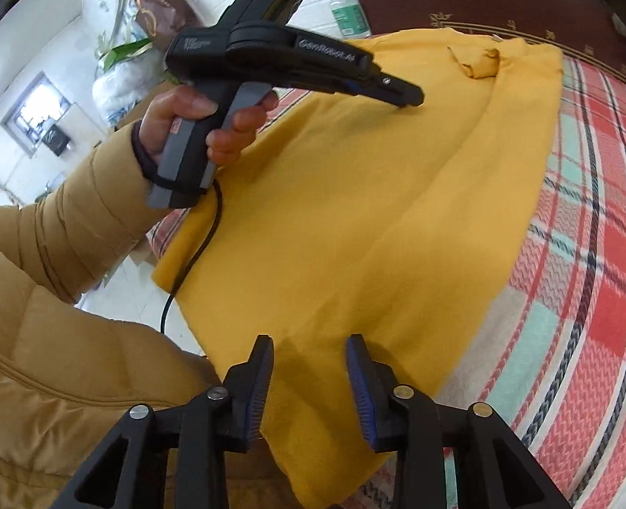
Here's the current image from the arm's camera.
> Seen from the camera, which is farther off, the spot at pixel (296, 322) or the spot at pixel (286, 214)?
The spot at pixel (286, 214)
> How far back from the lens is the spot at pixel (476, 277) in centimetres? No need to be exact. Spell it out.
Eleven centimetres
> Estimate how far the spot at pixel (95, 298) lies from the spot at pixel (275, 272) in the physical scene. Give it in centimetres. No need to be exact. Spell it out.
Two hundred thirty-nine centimetres
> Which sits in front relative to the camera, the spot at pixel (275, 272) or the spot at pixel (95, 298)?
The spot at pixel (275, 272)
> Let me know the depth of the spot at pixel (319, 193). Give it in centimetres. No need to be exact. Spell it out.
Nineteen centimetres
